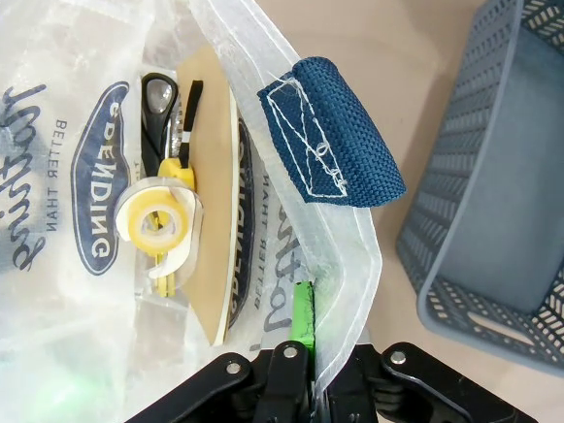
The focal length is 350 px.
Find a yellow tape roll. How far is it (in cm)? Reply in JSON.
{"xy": [152, 241], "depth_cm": 20.9}
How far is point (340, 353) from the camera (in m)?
0.101
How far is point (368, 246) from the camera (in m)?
0.110
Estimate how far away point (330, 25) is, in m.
0.303
